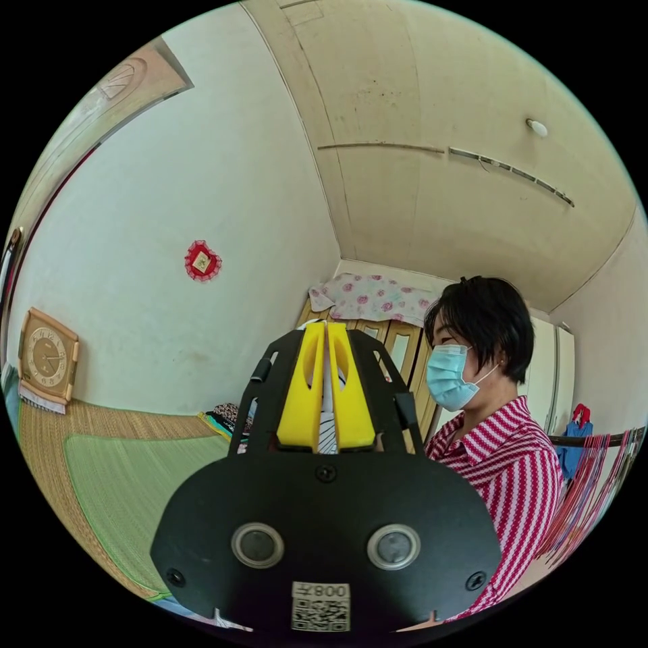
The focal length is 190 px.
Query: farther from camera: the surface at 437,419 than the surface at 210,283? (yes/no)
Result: Yes
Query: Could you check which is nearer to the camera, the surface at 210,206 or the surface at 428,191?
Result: The surface at 210,206
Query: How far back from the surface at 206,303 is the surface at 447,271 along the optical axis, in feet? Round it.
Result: 4ft
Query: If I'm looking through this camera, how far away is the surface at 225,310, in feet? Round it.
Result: 4ft
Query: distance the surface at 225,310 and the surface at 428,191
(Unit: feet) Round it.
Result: 7ft
